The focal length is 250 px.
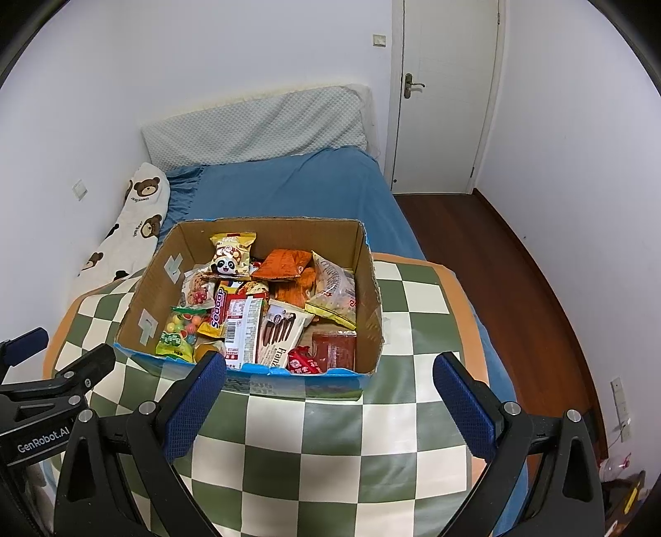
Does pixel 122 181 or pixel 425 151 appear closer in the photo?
pixel 122 181

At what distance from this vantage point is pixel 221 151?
1.460 m

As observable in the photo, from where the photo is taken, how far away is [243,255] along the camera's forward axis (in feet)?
1.338

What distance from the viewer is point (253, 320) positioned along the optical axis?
1.149 ft

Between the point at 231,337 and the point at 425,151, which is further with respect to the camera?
the point at 425,151

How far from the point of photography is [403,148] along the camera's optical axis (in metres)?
1.719

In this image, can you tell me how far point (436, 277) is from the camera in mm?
495

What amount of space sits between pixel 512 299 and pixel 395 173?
1306mm

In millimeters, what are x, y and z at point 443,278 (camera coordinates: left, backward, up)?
(-239, -495, 2)

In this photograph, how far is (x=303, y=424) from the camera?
0.309 metres

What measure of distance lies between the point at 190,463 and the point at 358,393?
0.911 ft

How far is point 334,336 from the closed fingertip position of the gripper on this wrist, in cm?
25.6

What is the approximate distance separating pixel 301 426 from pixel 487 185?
92.29 inches

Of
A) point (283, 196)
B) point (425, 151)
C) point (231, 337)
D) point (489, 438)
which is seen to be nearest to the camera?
point (489, 438)

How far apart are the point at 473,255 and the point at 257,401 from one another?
1.717 m

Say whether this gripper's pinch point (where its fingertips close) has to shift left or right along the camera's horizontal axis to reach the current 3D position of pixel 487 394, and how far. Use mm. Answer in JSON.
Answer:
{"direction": "right", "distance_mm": 58}

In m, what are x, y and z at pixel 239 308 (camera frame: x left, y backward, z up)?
(0.133, -0.363, -0.044)

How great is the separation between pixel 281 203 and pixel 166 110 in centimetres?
118.4

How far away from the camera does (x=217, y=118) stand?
1305mm

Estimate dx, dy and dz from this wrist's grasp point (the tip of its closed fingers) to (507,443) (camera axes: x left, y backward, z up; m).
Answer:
(-0.052, 0.080, -0.012)

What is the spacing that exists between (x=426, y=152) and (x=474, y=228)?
2.348 ft

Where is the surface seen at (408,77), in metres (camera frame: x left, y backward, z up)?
(-0.540, -1.266, 1.379)

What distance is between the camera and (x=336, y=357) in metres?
0.352

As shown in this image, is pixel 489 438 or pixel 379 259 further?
pixel 379 259

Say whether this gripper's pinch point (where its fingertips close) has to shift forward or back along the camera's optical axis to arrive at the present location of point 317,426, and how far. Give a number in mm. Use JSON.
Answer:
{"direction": "forward", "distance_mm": 179}

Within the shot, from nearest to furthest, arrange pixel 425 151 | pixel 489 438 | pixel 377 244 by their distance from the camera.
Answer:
1. pixel 489 438
2. pixel 377 244
3. pixel 425 151

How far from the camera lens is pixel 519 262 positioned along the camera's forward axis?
155.2cm
